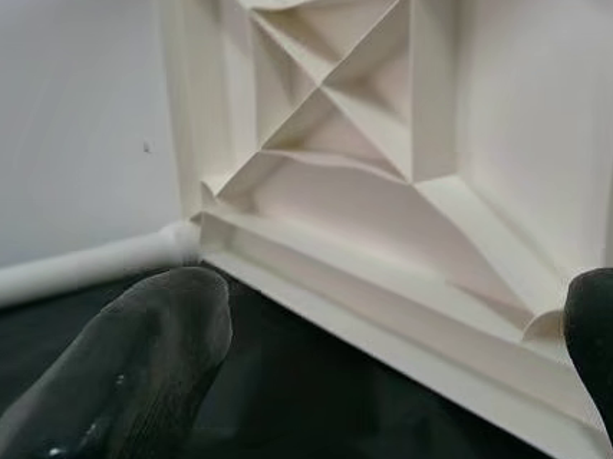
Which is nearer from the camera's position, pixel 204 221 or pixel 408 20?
pixel 408 20

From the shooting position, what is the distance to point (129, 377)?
67mm

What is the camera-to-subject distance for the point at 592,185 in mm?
251

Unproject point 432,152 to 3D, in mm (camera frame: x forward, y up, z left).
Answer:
(336, 45, -74)

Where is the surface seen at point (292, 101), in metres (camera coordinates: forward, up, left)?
(0.436, 0.095, 0.010)

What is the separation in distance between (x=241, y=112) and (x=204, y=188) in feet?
0.35

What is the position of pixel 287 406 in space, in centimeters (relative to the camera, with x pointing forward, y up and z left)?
(36.9, -11.0, 1.1)

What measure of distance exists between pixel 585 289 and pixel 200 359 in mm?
62

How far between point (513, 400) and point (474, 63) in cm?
18.6

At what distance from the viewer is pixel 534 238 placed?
0.29 metres

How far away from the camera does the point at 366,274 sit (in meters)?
0.41

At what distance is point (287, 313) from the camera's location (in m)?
0.49

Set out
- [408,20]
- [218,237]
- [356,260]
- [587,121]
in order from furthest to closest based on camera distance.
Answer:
[218,237] > [356,260] > [408,20] > [587,121]

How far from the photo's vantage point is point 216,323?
9.9 centimetres

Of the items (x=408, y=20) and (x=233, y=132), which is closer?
(x=408, y=20)

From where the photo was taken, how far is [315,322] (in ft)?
1.50

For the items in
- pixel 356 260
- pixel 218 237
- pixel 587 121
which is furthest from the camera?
pixel 218 237

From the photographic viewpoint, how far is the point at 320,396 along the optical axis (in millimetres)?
378

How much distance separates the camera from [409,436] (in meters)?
0.33

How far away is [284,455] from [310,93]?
0.762 feet

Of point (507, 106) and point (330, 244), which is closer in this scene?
point (507, 106)

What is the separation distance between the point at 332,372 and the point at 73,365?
0.35 meters

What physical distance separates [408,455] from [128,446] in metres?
0.28
